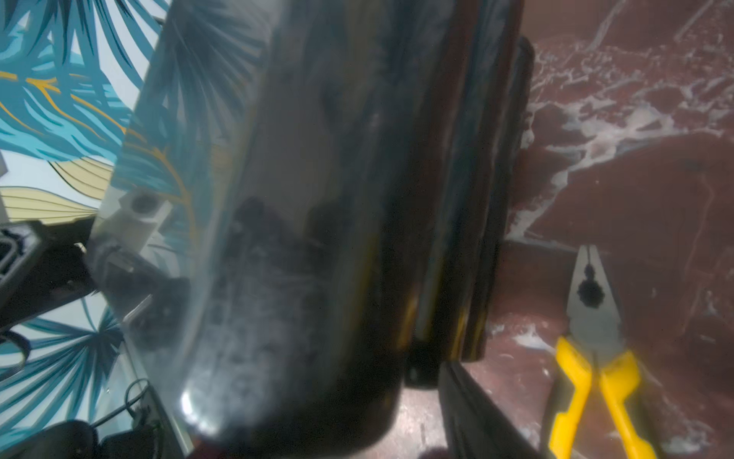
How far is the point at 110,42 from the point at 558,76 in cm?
71.1

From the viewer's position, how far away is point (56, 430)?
31.7 centimetres

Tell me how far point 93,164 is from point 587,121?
744 millimetres

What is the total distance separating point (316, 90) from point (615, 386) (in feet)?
0.63

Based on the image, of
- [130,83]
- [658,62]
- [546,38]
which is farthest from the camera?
[130,83]

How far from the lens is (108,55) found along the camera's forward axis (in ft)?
1.58

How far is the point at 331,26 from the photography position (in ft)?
0.29

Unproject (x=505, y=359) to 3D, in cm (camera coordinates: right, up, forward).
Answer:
(9.9, -8.5, 17.5)

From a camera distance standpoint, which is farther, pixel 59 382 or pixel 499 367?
pixel 59 382

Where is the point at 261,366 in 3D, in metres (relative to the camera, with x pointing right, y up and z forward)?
(-0.025, -0.033, 0.066)

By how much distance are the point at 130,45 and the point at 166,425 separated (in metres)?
0.64

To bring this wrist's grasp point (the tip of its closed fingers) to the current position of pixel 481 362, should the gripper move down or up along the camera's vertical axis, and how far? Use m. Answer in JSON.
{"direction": "down", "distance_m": 0.039}

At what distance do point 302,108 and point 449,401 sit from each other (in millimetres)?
99

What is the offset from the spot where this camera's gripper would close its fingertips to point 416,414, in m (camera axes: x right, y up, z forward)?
(0.043, -0.085, 0.104)

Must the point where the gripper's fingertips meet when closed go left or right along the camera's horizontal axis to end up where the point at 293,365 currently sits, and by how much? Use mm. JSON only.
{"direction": "left", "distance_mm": 18}

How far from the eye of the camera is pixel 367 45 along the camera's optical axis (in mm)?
85

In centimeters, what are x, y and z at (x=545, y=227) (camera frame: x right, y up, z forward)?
(12.8, -0.1, 17.8)

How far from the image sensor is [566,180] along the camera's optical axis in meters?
0.18

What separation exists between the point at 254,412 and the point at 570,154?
8.89 inches

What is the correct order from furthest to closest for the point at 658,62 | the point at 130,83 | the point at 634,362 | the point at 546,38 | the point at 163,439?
the point at 130,83 → the point at 163,439 → the point at 546,38 → the point at 658,62 → the point at 634,362

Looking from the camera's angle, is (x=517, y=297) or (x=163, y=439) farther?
(x=163, y=439)

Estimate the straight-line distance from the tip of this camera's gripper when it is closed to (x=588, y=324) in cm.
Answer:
13.6

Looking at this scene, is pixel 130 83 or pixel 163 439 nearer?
pixel 163 439

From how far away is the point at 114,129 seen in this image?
0.51m

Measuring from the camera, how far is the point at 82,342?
53.8 cm

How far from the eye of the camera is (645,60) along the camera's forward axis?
16.7 cm

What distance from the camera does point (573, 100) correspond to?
0.18m
